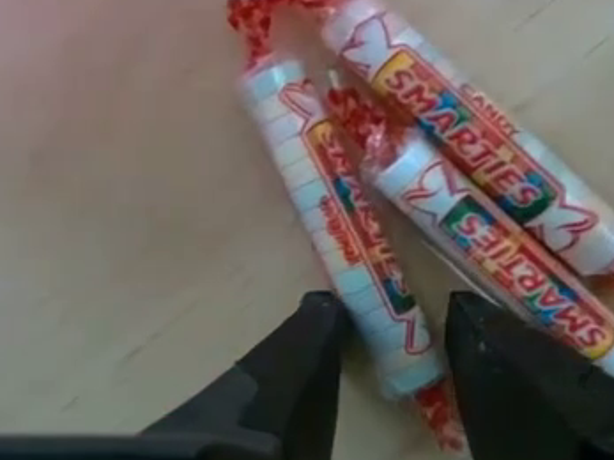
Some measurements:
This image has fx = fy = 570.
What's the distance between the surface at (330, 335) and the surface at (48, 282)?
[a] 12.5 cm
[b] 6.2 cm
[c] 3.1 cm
b
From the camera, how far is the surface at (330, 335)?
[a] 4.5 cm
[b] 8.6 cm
b
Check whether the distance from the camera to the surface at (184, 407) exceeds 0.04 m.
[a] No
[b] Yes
b
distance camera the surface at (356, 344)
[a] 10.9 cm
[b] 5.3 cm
a
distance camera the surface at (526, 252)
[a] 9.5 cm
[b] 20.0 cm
a
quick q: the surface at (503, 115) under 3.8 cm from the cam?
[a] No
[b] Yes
a
